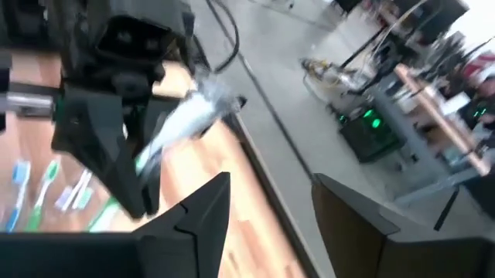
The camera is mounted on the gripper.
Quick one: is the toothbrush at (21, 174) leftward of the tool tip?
yes
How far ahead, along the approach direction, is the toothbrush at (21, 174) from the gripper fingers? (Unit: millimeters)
Looks like 204 mm.
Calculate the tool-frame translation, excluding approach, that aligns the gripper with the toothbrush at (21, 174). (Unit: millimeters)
It's 319 mm left and 107 mm down in the gripper's frame.
